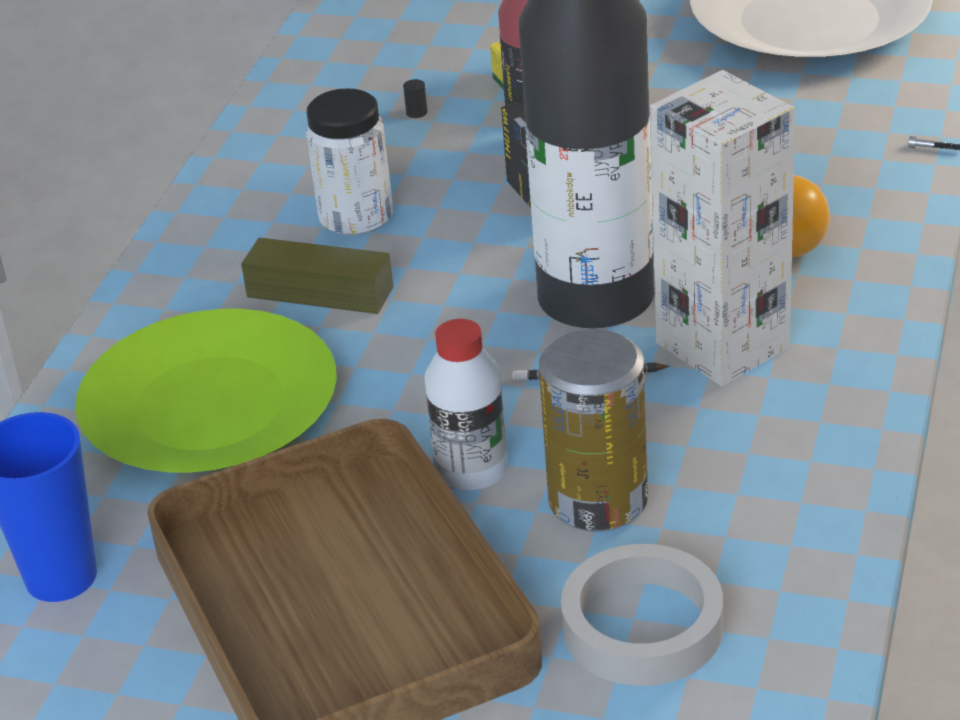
Give the depth of the jar at (x=349, y=161) relative to the camera. Report lengths in cm. A rough figure will do.
Around 161 centimetres

Give the depth of the tray at (x=344, y=583) relative to the camera. Report lengths in cm. A rough figure will do.
Around 134 centimetres

Give the depth of the spot at (x=451, y=558) relative to the camera. Report lengths in cm. A rough figure will do.
Around 135 centimetres

Give the depth of the bottle at (x=465, y=408) relative to the camera. Report lengths in cm. A rough figure will do.
Around 137 centimetres

Give the depth of the spot at (x=592, y=591) relative to the camera. Report lengths in cm. A rough figure will do.
Around 131 centimetres

Give the depth of the bolt at (x=931, y=144) relative to the camera. Report lengths in cm. A rough figure will do.
Around 169 centimetres

